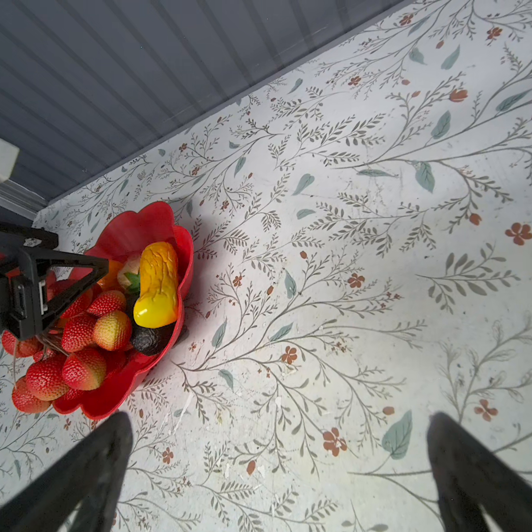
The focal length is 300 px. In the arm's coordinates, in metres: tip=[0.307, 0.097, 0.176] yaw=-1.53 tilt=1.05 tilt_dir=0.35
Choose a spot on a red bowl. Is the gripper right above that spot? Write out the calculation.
Red bowl: at (134, 229)
Where the gripper would land: (383, 432)
Error right in the image ~ -0.296 m
Error up in the image ~ 0.242 m
Image right, in the arm's axes = (cos(yaw), sin(yaw)) = (cos(-1.53), sin(-1.53)) = (0.041, -0.999)
Image up, in the arm's axes = (-sin(yaw), cos(yaw)) = (0.999, 0.041)
Move = error right * image right + error up * image up = -0.296 * (0.041, -0.999) + 0.242 * (0.999, 0.041) = (0.230, 0.306) m
New position = tip + move = (0.307, 0.097) + (0.230, 0.306) = (0.537, 0.403) m
Length of the move = sqrt(0.230**2 + 0.306**2) = 0.383 m
Lined up (within 0.02 m)? 0.383 >= 0.02, so no
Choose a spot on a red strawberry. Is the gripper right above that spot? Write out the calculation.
Red strawberry: at (84, 370)
Where the gripper would land: (383, 432)
Error right in the image ~ -0.272 m
Error up in the image ~ 0.055 m
Image right, in the arm's axes = (cos(yaw), sin(yaw)) = (cos(-1.53), sin(-1.53)) = (0.041, -0.999)
Image up, in the arm's axes = (-sin(yaw), cos(yaw)) = (0.999, 0.041)
Move = error right * image right + error up * image up = -0.272 * (0.041, -0.999) + 0.055 * (0.999, 0.041) = (0.044, 0.274) m
New position = tip + move = (0.307, 0.097) + (0.044, 0.274) = (0.351, 0.371) m
Length of the move = sqrt(0.044**2 + 0.274**2) = 0.278 m
Lined up (within 0.02 m)? 0.278 >= 0.02, so no
